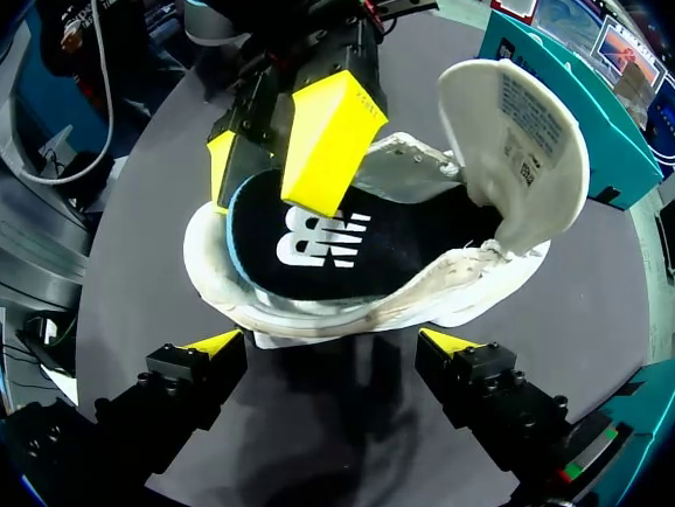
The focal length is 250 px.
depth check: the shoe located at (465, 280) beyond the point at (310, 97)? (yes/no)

Yes.

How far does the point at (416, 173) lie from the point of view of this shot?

Somewhere near 132 millimeters.

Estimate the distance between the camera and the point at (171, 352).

Around 66 millimeters.

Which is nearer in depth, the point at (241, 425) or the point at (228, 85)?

It's the point at (241, 425).

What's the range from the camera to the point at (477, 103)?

75 millimeters or so.

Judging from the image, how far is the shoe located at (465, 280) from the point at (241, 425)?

Straight line: 200 millimeters.

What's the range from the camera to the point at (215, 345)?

Roughly 85 millimeters from the viewpoint.

